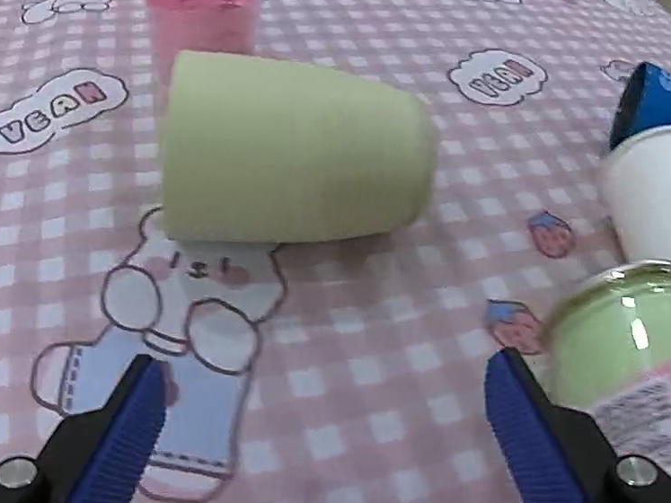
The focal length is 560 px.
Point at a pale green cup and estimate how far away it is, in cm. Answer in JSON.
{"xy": [275, 149], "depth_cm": 19.5}
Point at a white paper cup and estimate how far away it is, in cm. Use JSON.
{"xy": [665, 189], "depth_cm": 22.1}
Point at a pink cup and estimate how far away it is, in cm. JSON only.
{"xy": [200, 12], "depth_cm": 25.7}
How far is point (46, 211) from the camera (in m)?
0.242
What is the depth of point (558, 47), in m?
0.434
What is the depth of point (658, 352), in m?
0.154
